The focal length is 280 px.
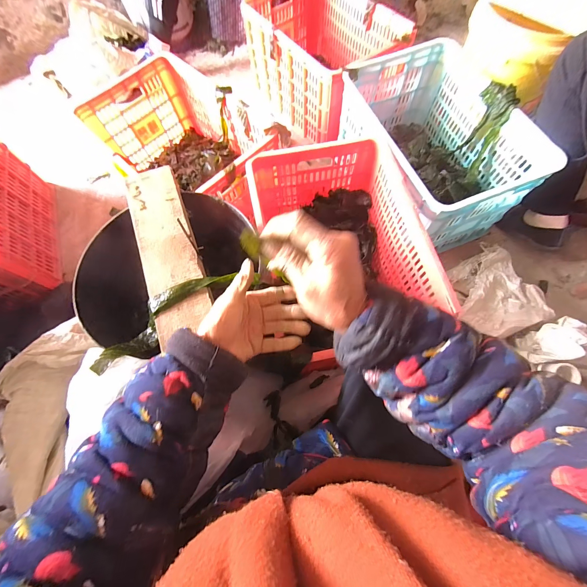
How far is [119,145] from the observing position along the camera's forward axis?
918mm

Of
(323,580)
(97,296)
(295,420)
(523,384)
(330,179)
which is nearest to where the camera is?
(323,580)

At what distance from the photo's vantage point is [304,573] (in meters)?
0.162

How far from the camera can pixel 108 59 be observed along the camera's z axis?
109.0 centimetres

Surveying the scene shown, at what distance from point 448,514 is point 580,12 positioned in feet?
3.697

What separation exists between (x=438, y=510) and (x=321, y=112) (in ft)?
3.473

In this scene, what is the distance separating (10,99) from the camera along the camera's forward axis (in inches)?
48.80

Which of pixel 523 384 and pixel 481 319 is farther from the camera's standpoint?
pixel 481 319

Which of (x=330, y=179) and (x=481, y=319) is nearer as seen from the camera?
(x=481, y=319)

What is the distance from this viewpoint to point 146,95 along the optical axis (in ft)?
2.900

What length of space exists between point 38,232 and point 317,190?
0.897 m

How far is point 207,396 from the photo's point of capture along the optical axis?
10.55 inches

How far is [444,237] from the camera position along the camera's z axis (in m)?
0.807

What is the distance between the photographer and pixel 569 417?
21.8 cm

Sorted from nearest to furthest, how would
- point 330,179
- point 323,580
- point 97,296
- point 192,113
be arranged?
1. point 323,580
2. point 97,296
3. point 330,179
4. point 192,113

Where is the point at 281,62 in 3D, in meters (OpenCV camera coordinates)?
(-0.042, -0.799, 0.959)

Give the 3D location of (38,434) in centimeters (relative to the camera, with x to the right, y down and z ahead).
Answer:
(-45.6, 25.1, 49.5)

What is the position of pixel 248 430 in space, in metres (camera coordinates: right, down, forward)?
(-0.073, 0.222, 0.450)

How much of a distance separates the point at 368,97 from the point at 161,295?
2.936 feet

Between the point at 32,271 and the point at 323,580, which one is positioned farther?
the point at 32,271

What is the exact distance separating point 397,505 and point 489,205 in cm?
80.6

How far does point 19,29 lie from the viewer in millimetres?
1232

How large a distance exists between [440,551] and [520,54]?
112.7 cm
